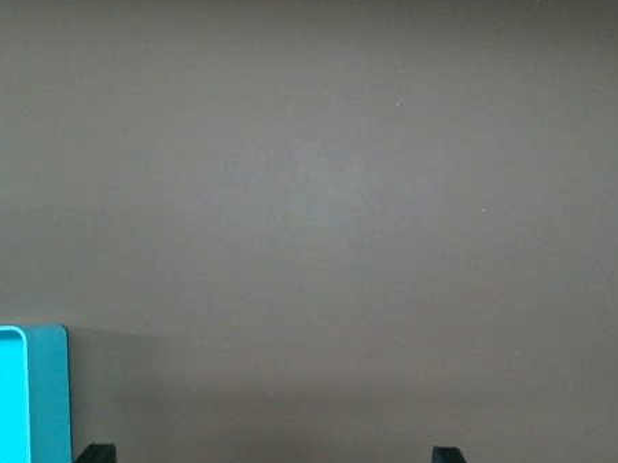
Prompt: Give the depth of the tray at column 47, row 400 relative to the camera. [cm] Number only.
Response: 53.5

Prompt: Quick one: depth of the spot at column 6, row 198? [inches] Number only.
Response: 23.8

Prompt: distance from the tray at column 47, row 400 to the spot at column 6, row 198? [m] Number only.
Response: 0.235

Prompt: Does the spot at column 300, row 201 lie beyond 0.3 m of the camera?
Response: Yes

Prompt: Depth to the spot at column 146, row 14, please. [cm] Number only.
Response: 61.3

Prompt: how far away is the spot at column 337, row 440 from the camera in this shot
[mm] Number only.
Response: 588

